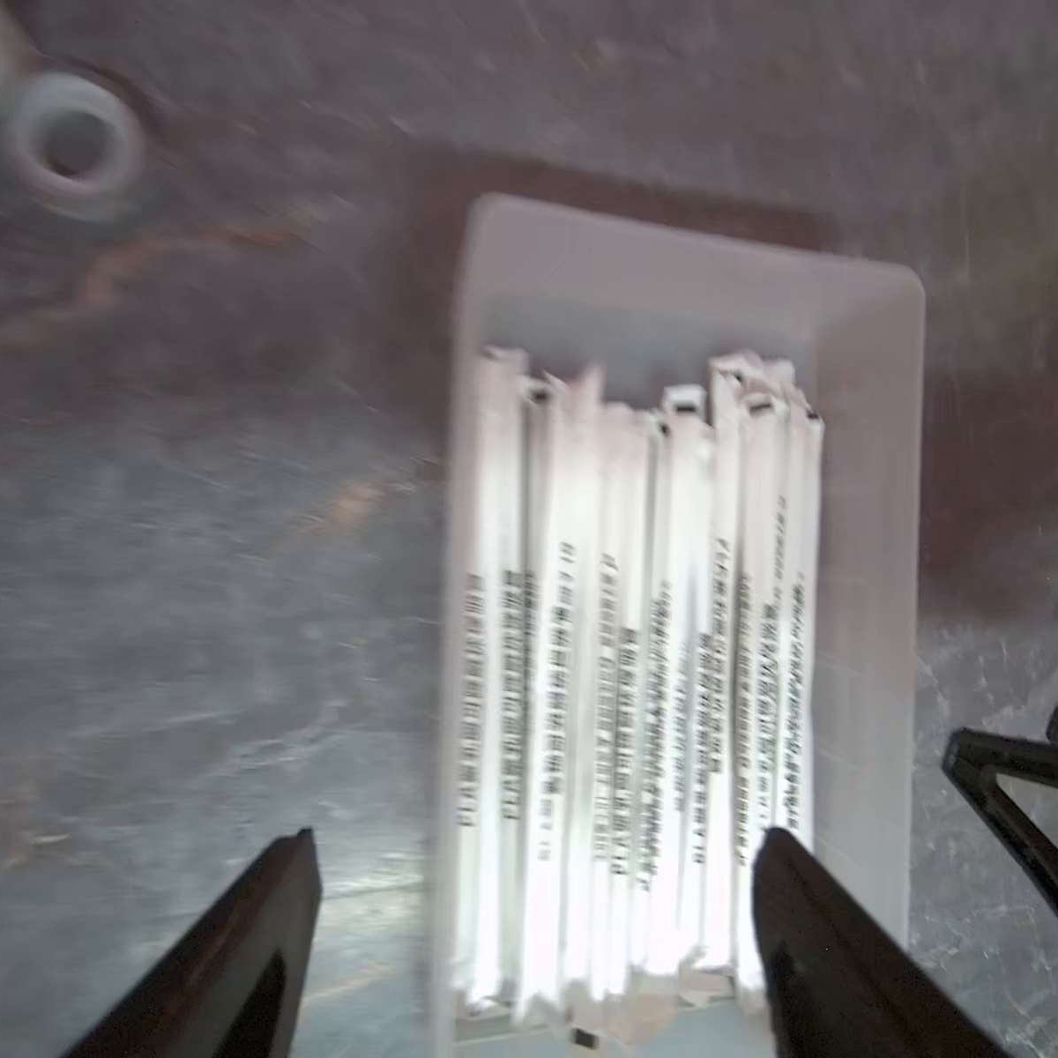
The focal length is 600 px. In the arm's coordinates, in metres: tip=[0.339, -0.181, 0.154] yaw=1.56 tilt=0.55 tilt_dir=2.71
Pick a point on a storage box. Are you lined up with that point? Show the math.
Storage box: at (639, 299)
Going straight down, the gripper lands at: (441, 671)
Error right in the picture ≈ 0.079 m
Error up in the picture ≈ 0.141 m
Picture right, in the arm's axes = (cos(yaw), sin(yaw)) = (cos(1.56), sin(1.56)) = (0.011, 1.000)
Picture up, in the arm's axes = (-sin(yaw), cos(yaw)) = (-1.000, 0.011)
Move = error right × picture right + error up × picture up = 0.079 × (0.011, 1.000) + 0.141 × (-1.000, 0.011) = (-0.140, 0.081) m
Target = tip + move = (0.339, -0.181) + (-0.140, 0.081) = (0.199, -0.100) m
Length of the move = √((-0.140)² + 0.081²) = 0.162 m
Lined up (within 0.02 m)? 0.162 ≥ 0.02, so no
